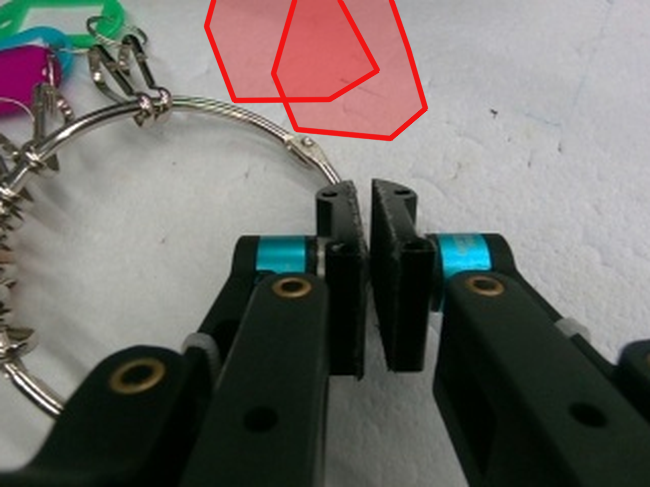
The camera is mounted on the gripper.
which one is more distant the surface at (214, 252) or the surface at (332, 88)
the surface at (332, 88)
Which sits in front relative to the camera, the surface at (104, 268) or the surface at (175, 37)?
the surface at (104, 268)
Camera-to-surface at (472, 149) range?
around 12.2 cm
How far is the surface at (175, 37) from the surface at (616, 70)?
around 13.9 cm
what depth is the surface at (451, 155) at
around 12.2 cm
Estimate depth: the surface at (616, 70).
around 13.3 cm
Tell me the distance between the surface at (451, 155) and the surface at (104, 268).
around 9.6 cm
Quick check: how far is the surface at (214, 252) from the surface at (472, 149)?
around 7.5 cm
